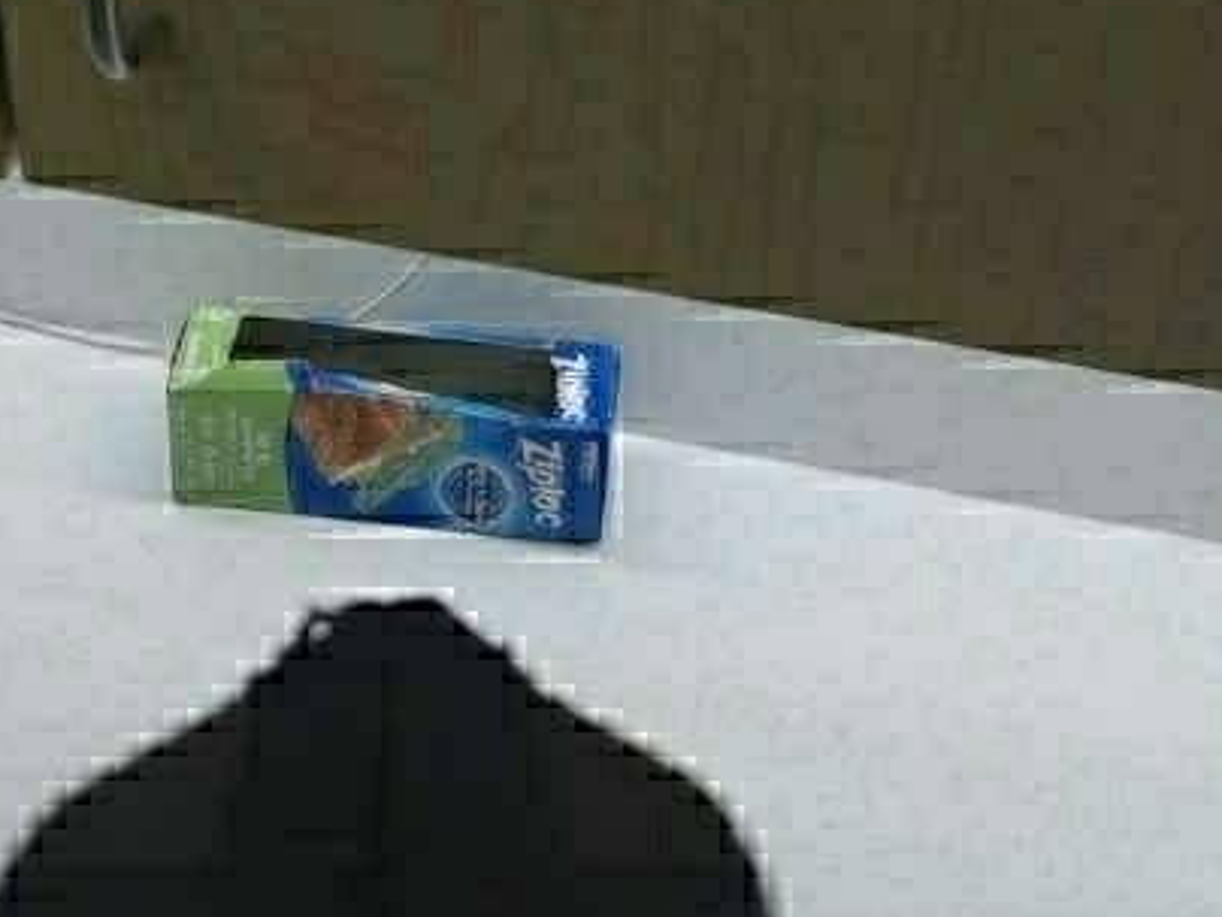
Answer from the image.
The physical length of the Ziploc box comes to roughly 17 cm.
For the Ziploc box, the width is 8 cm.
